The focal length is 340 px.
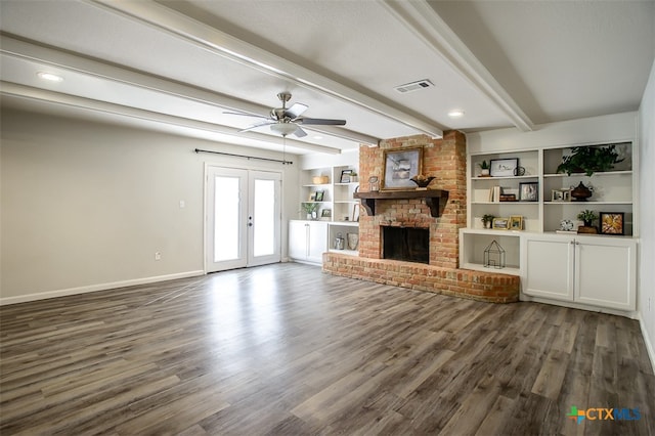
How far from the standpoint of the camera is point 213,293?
5.00 m

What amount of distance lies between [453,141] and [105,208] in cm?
541

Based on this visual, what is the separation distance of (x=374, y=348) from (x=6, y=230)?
15.9 ft

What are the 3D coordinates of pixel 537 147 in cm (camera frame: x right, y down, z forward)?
(300, -100, 482)

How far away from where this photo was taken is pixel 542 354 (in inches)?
117

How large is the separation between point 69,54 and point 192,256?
4.02m

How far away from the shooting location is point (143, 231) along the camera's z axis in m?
5.54

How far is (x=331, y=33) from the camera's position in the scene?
2365 mm

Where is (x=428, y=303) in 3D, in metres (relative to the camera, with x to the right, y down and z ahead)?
(1.36, 1.15, 4.56)

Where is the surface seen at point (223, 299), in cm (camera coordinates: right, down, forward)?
(-144, 113, 468)

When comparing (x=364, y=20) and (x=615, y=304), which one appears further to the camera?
(x=615, y=304)

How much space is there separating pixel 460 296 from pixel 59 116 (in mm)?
6126

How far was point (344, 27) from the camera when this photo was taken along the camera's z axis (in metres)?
2.27

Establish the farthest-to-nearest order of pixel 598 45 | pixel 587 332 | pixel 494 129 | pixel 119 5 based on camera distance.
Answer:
pixel 494 129 → pixel 587 332 → pixel 598 45 → pixel 119 5

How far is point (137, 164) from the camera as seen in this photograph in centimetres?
545

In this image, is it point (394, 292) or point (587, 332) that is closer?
point (587, 332)

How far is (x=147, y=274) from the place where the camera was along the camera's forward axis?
559cm

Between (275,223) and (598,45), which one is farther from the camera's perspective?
(275,223)

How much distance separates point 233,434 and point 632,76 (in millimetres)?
4371

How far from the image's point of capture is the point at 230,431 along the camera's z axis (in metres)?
1.94

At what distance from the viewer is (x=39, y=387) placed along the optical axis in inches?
94.8

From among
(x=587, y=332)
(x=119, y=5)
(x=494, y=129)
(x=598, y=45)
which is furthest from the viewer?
(x=494, y=129)

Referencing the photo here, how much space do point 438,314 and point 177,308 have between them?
10.6 ft
